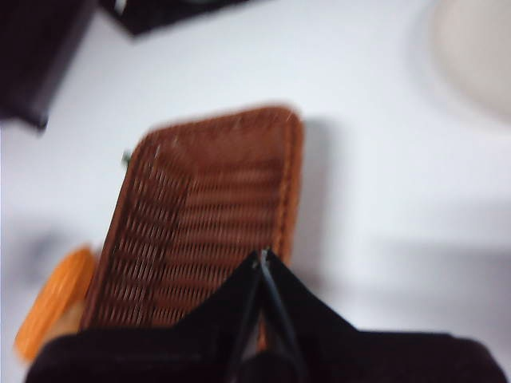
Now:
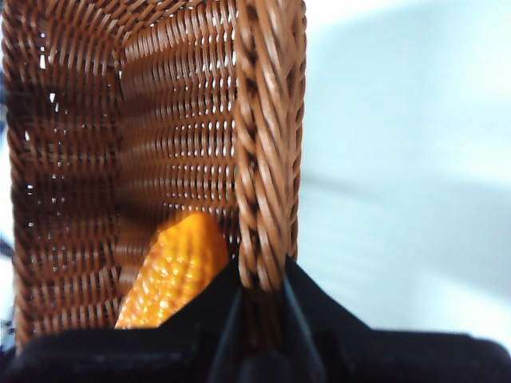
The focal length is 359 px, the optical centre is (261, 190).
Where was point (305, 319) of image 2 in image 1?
on the gripper
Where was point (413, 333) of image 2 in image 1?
on the gripper
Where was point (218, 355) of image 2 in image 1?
on the gripper
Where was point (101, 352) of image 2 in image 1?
on the gripper
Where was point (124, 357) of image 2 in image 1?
on the gripper
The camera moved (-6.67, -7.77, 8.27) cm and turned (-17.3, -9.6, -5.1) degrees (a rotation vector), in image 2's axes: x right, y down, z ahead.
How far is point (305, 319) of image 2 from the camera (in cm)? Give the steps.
Match in image 1: it moves with the camera, so can't triangulate
Estimated depth ≈ 8.5 cm
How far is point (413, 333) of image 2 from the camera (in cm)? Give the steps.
Match in image 1: it moves with the camera, so can't triangulate
Estimated depth ≈ 5.9 cm
